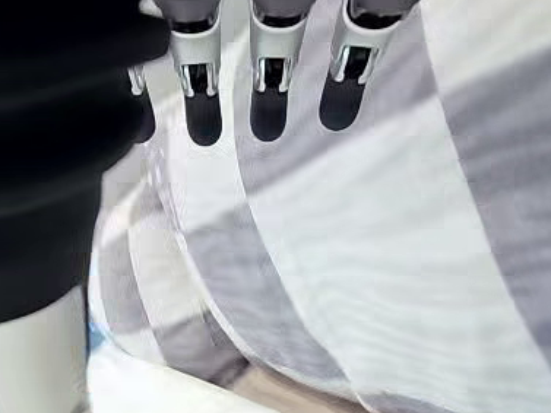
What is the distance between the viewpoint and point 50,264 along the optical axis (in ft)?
0.208

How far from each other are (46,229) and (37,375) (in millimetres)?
28

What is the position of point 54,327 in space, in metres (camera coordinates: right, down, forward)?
(-0.035, 0.020, 0.070)

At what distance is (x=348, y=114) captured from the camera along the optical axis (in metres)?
0.166

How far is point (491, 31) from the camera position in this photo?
0.209 meters

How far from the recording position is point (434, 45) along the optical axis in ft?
0.756

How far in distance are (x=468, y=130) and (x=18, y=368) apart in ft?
0.716

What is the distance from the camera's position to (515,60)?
20.6 centimetres

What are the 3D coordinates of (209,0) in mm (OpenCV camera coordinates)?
(-17, -52, 119)

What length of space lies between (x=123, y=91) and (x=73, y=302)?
0.117 ft

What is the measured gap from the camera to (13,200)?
0.053 metres

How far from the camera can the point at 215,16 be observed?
131 mm

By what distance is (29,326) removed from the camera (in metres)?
0.066

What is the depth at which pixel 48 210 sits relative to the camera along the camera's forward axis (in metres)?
0.059

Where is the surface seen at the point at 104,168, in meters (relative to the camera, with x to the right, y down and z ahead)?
(-0.024, -0.005, 0.062)
